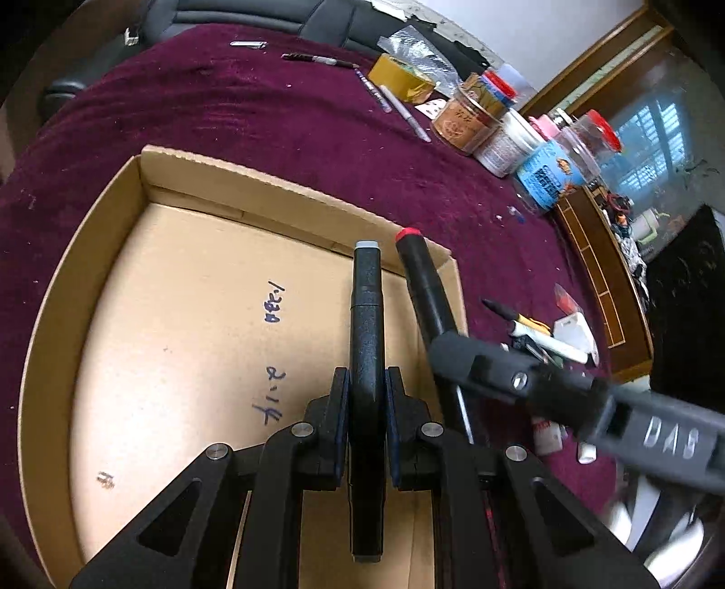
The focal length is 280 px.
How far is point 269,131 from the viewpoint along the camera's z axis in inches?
7.58

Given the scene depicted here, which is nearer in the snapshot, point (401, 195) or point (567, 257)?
point (401, 195)

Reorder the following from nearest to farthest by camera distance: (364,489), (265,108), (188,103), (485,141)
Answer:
(364,489) < (188,103) < (265,108) < (485,141)

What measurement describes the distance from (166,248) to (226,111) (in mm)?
152

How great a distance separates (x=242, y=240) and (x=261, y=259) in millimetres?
17

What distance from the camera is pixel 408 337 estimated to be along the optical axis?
17.4cm

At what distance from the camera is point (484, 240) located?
0.28m

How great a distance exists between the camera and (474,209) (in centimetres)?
29.6

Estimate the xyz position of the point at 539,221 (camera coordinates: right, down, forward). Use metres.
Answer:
(0.319, -0.154, 0.413)

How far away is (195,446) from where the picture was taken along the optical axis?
0.10 m

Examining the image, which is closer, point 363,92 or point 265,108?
point 265,108

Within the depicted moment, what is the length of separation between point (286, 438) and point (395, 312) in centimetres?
12.1

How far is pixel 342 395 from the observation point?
0.09 meters

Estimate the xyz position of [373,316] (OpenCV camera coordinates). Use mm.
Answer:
(4, 4, 113)

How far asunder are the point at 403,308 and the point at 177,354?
0.14 m

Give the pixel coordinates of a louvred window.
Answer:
[656, 150]

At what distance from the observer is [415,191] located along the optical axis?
25.0cm

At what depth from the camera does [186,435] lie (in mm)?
96
